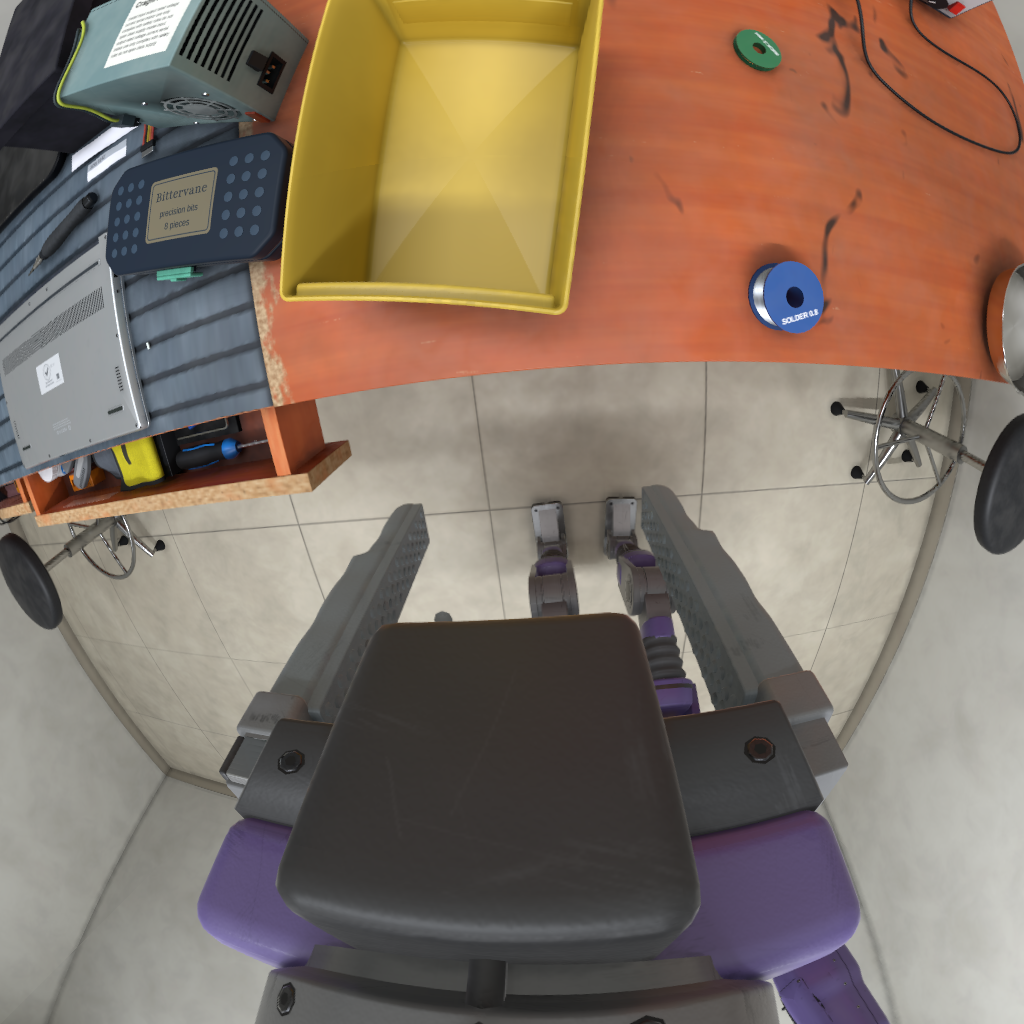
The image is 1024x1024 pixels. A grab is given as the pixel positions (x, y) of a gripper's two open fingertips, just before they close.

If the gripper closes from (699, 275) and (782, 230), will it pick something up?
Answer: No

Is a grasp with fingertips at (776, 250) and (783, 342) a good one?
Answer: Yes

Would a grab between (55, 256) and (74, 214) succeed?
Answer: No

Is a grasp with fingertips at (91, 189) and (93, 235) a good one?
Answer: No

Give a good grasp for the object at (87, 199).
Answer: [[63, 214], [66, 257]]

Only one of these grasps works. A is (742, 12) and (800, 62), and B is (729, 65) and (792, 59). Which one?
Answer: B

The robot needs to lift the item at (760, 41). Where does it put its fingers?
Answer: [[725, 28], [786, 77]]

